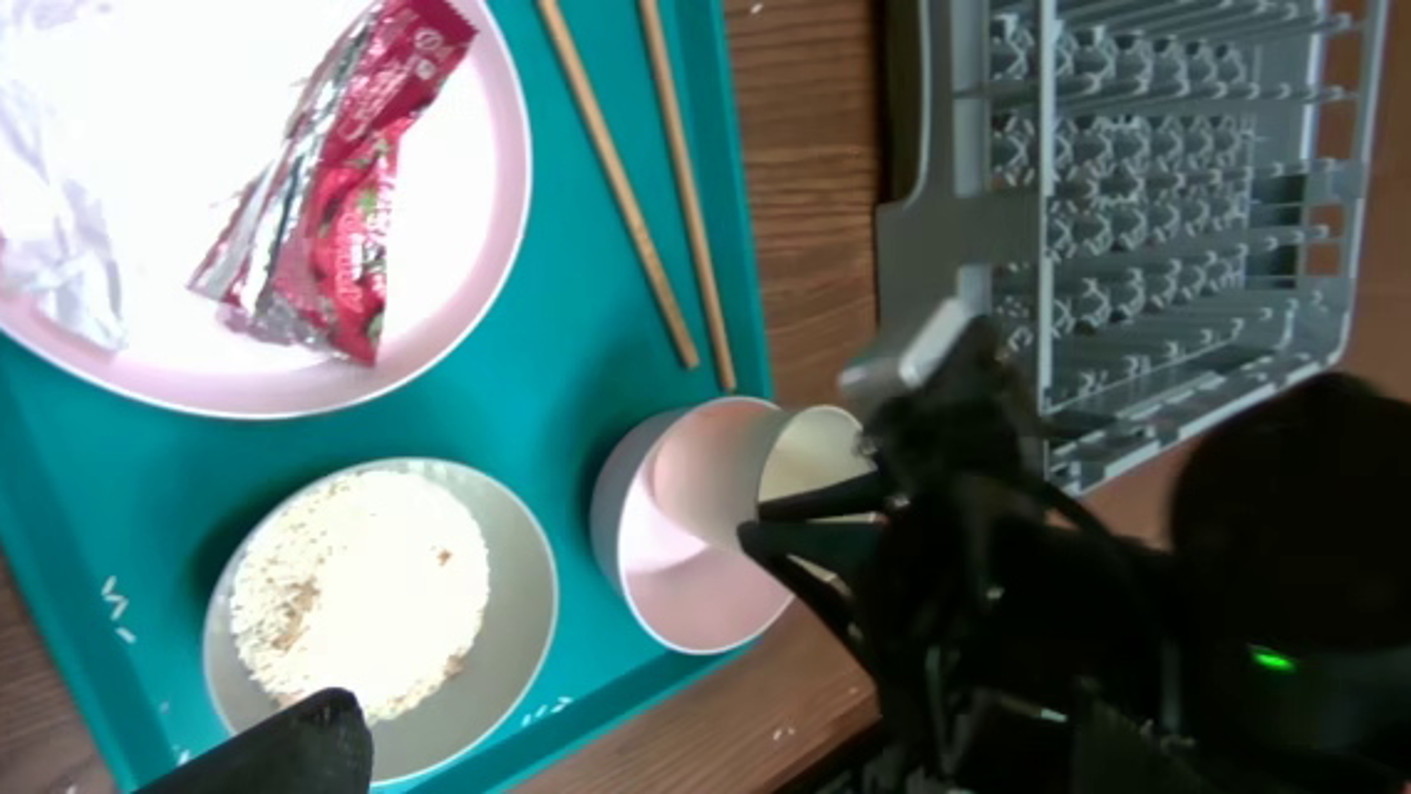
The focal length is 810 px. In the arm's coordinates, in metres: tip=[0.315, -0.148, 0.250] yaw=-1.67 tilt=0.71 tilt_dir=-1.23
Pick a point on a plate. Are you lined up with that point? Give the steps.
Plate: pixel (192, 368)
Going straight down, the gripper lands at: (296, 438)
Offset right in the image ≈ -0.031 m
Offset up in the image ≈ 0.028 m
Image right, in the arm's axes = (cos(yaw), sin(yaw)) = (cos(-1.67), sin(-1.67)) = (-0.099, -0.995)
Image up, in the arm's axes = (-sin(yaw), cos(yaw)) = (0.995, -0.099)
Move = offset right * image right + offset up * image up = -0.031 * (-0.099, -0.995) + 0.028 * (0.995, -0.099) = (0.031, 0.028) m
Target = tip + move = (0.315, -0.148) + (0.031, 0.028) = (0.346, -0.120) m
Length of the move = sqrt(0.031^2 + 0.028^2) = 0.042 m
Lined up (within 0.02 m)? 0.042 >= 0.02, so no
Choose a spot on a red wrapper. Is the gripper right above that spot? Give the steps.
Red wrapper: pixel (296, 261)
Going straight down, the gripper lands at: (296, 438)
Offset right in the image ≈ 0.000 m
Offset up in the image ≈ 0.062 m
Image right, in the arm's axes = (cos(yaw), sin(yaw)) = (cos(-1.67), sin(-1.67)) = (-0.099, -0.995)
Image up, in the arm's axes = (-sin(yaw), cos(yaw)) = (0.995, -0.099)
Move = offset right * image right + offset up * image up = 0.000 * (-0.099, -0.995) + 0.062 * (0.995, -0.099) = (0.062, -0.006) m
Target = tip + move = (0.315, -0.148) + (0.062, -0.006) = (0.377, -0.154) m
Length of the move = sqrt(0.062^2 + (-0.006)^2) = 0.062 m
Lined up (within 0.02 m)? 0.062 >= 0.02, so no
